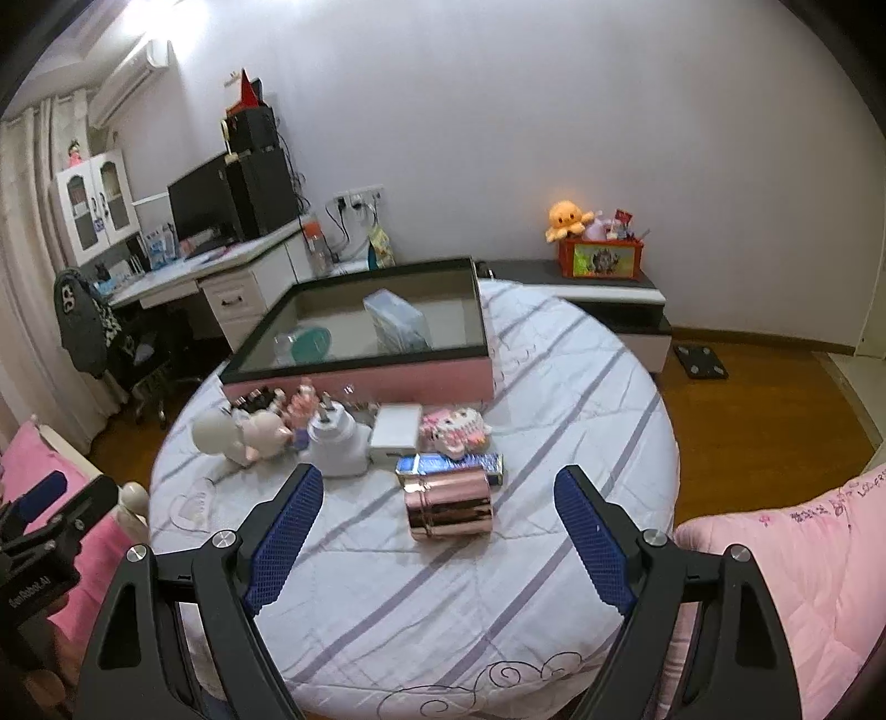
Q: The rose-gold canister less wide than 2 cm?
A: no
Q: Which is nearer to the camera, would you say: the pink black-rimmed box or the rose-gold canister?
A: the rose-gold canister
